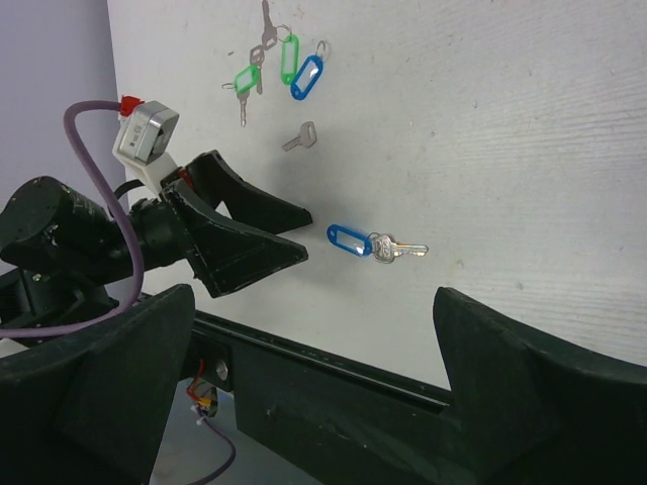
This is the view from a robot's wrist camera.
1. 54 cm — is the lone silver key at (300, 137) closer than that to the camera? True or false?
True
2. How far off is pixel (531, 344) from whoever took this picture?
8.7 cm
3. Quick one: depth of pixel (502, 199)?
27.3 cm
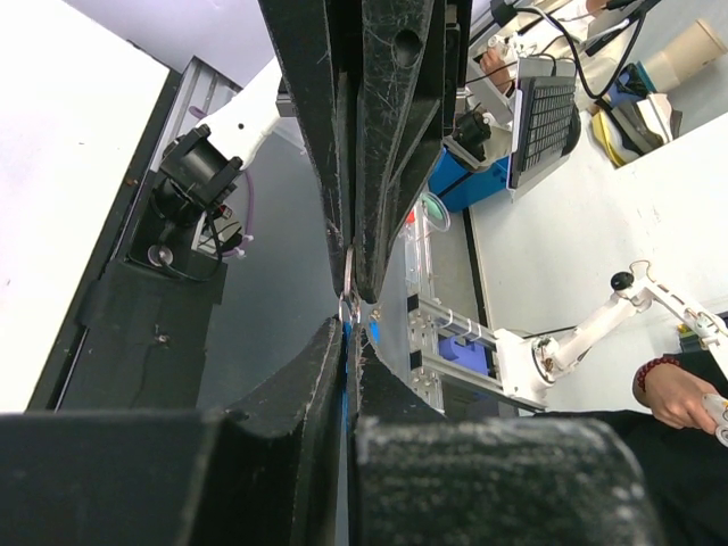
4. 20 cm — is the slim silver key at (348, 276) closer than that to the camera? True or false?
True
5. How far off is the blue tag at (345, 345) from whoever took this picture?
12.1 cm
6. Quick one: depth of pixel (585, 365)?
210.4 cm
